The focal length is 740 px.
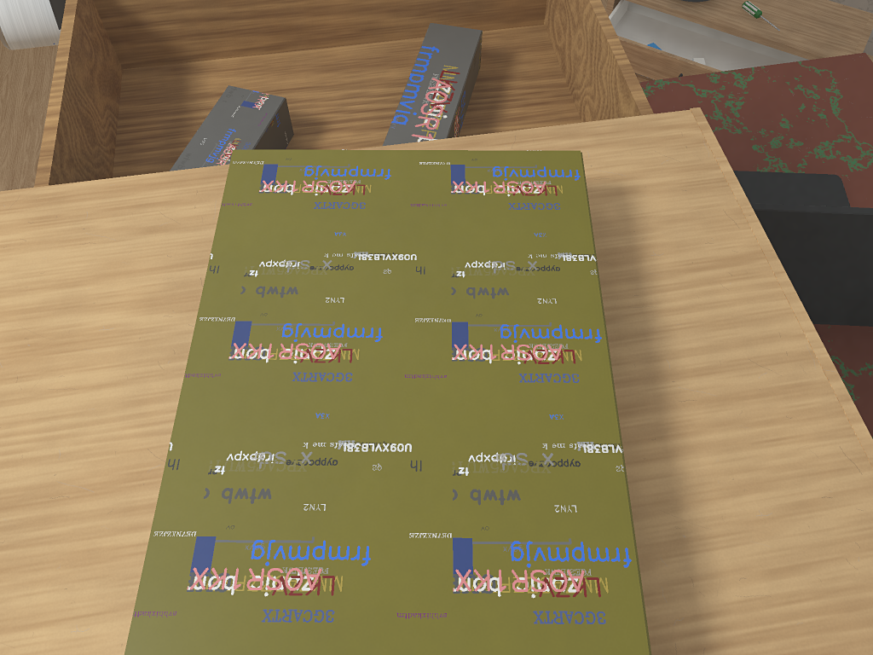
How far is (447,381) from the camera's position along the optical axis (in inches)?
11.38

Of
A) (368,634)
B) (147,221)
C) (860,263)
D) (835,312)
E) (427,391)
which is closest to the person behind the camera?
(368,634)

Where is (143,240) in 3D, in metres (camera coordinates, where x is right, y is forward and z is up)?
(-0.147, 0.369, 0.043)

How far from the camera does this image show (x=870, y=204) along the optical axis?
3.252 ft

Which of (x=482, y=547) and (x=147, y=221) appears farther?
(x=147, y=221)

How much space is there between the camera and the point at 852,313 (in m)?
0.858

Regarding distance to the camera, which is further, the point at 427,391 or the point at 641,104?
the point at 641,104

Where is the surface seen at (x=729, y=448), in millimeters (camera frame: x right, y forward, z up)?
(123, 309, -51)

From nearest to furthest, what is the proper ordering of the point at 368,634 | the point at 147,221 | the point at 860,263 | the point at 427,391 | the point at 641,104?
1. the point at 368,634
2. the point at 427,391
3. the point at 147,221
4. the point at 641,104
5. the point at 860,263

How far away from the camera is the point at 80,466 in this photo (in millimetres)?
305

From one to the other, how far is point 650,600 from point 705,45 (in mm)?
1936

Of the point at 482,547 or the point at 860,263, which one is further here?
the point at 860,263

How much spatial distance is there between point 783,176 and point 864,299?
24.6 centimetres

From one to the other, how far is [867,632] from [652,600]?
0.256ft

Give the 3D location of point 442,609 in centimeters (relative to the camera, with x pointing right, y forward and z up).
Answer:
(0.2, 24.3, -9.3)

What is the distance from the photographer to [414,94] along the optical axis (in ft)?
1.764

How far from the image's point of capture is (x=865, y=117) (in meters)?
1.082

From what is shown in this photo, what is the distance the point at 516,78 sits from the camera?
60.1 centimetres

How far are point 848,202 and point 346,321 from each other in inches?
35.68

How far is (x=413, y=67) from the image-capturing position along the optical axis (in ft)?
1.816

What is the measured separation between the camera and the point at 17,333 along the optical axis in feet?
1.116

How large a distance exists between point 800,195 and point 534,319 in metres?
0.831

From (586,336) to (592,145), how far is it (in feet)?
0.490
